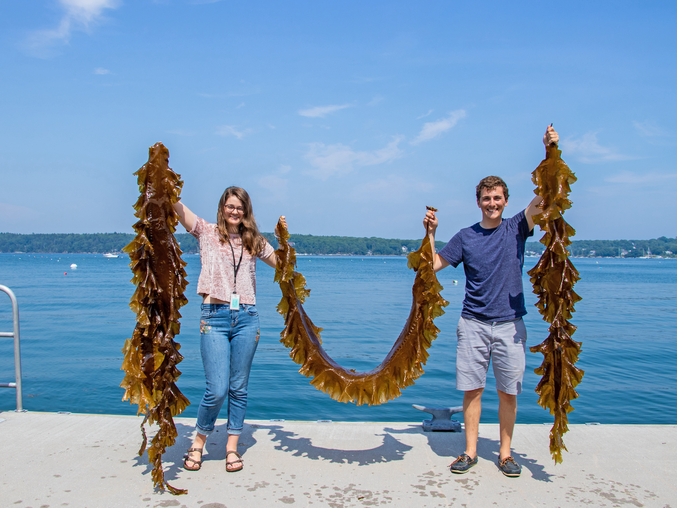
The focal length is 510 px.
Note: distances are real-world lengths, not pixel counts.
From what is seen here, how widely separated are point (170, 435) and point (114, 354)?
13.2 meters

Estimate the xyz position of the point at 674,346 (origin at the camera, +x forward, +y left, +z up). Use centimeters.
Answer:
(1699, -1119, -309)

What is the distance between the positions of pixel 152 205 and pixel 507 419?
10.8 ft

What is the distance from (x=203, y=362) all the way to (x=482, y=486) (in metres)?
2.31

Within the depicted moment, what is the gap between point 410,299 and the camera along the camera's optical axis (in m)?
34.4

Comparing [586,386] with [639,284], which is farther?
[639,284]

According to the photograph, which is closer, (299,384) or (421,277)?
(421,277)

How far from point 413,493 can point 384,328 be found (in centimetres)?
1726

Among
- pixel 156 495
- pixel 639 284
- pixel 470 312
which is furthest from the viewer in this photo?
pixel 639 284

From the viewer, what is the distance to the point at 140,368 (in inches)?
149

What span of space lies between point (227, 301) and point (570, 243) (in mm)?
2776

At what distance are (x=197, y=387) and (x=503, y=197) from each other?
9646mm

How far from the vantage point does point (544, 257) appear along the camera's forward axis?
4.17 meters

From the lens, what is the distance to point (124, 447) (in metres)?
4.47

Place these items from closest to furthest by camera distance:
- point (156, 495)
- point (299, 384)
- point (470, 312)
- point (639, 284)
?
point (156, 495) → point (470, 312) → point (299, 384) → point (639, 284)

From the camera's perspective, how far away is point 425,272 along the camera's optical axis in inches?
165

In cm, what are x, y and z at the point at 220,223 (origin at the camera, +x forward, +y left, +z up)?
(428, 98, 26)

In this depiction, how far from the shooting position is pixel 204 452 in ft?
14.7

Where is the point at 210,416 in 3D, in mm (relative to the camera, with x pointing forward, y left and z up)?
(4163, 1041, -1321)

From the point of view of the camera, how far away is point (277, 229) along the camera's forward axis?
4.29 metres

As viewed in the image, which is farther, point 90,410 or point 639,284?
point 639,284

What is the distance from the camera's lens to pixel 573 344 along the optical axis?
4046mm

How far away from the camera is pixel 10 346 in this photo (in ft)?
56.2
